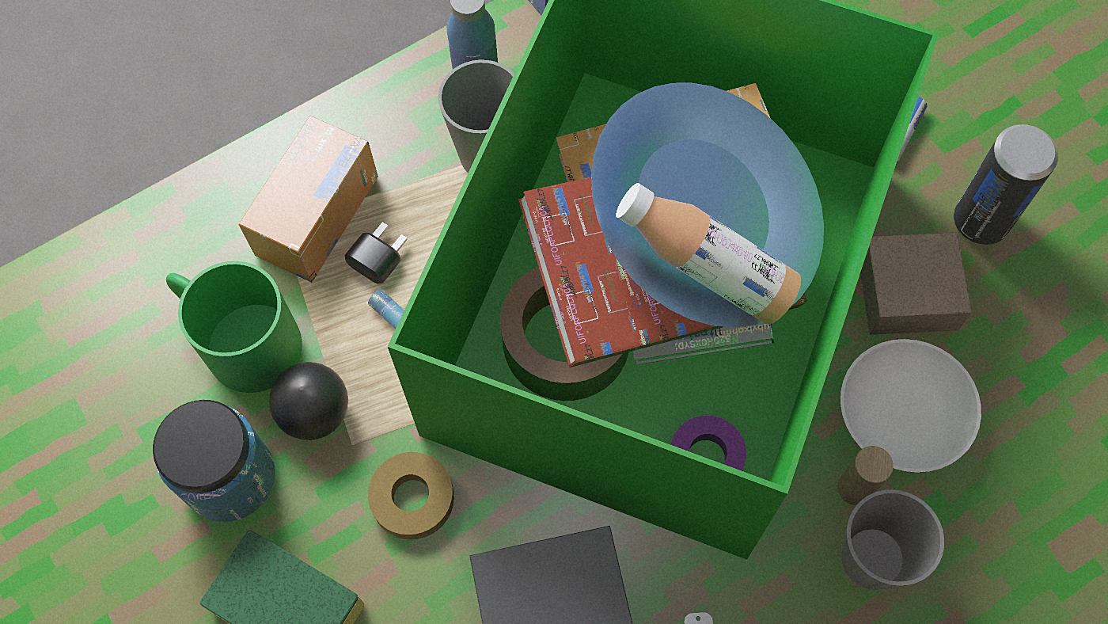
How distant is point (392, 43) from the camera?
226.2 centimetres

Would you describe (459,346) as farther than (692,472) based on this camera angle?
Yes

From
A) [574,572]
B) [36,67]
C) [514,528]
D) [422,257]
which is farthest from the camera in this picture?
[36,67]

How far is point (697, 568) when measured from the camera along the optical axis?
3.603ft

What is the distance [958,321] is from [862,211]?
12.8cm

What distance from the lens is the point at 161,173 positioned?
7.117 feet

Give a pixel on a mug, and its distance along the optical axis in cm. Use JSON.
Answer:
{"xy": [237, 322], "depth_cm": 118.3}

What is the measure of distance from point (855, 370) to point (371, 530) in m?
0.439

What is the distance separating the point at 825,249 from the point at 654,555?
32.6cm

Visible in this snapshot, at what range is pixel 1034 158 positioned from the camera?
1091 millimetres

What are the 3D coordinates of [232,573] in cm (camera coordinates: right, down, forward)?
(-26.0, 21.2, 106.0)

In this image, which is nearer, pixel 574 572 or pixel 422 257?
pixel 574 572

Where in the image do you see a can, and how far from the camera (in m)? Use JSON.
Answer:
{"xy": [1005, 184], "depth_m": 1.105}

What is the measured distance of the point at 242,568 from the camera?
41.79 inches

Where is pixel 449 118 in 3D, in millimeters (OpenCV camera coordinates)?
(-91, -169, 1142)

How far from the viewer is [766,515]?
96.2 cm

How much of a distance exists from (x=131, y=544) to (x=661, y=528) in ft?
1.473

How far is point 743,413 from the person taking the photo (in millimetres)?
1146

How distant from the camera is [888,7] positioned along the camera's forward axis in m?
1.309
